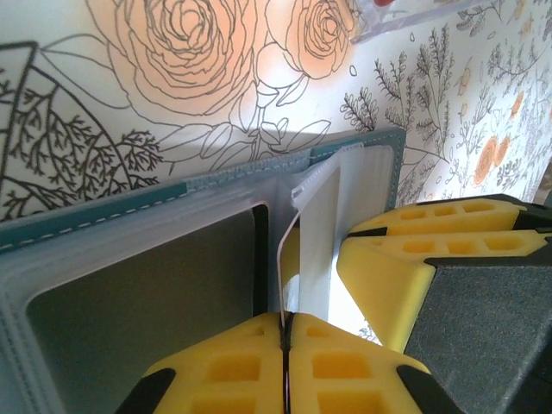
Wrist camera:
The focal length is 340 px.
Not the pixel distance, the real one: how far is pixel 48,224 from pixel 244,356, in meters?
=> 0.046 meters
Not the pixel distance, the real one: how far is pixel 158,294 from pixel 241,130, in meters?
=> 0.045 meters
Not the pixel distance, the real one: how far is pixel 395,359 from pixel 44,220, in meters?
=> 0.071 meters
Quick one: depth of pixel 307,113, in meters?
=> 0.102 meters
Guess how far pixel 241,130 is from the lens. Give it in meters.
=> 0.087 meters
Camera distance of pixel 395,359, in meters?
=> 0.065 meters
